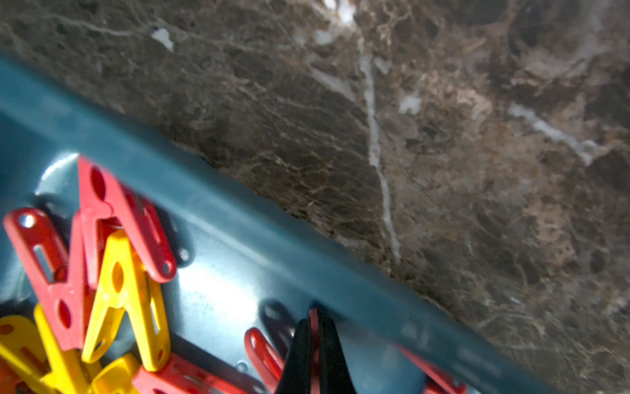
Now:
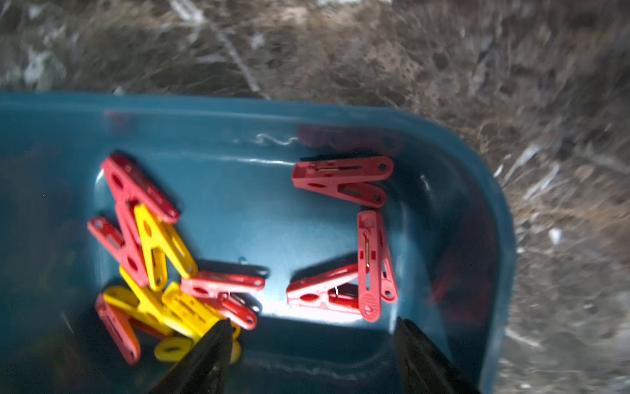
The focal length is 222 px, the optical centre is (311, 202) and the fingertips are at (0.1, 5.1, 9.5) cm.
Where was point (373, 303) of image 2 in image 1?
out of view
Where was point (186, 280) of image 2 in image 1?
[148, 373]
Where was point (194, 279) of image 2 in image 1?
[160, 376]
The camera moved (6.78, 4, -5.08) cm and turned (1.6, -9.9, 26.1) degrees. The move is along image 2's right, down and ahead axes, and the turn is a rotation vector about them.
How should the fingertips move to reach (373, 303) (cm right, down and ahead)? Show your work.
Match in image 1: out of view, so can't triangulate
Depth by eye ≈ 12.2 cm
Right of the camera ≈ 3.4 cm
Down from the camera ≈ 5.2 cm
Offset = (right, down, depth) − fingertips = (3.4, 5.2, 12.2) − (0.1, 5.1, 9.5) = (3.3, 0.1, 2.7) cm
Between the fingers? no
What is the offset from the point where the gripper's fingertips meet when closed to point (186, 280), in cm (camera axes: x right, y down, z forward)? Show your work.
Match in image 1: (148, 373)
Lens distortion: small
Corrected for the turn = (148, 373) rotated by (-1.6, 9.9, -26.1) degrees = (281, 414)
Disparity in y = 414 − 280 = 134 px
Pixels from centre = 414 − 202 = 212 px
Depth = (focal length × move down − pixels from centre × move ahead) / disparity = (222 × 4 − 212 × (-5.08)) / 134 = (888 − (-1076.96)) / 134 = 1964.96 / 134 = 14.7 cm
Right of the camera ≈ -8.3 cm
Down from the camera ≈ 4.8 cm
Offset = (right, down, depth) − fingertips = (-8.3, 4.8, 14.7) − (0.1, 5.1, 9.5) = (-8.4, -0.3, 5.2) cm
Between the fingers? no
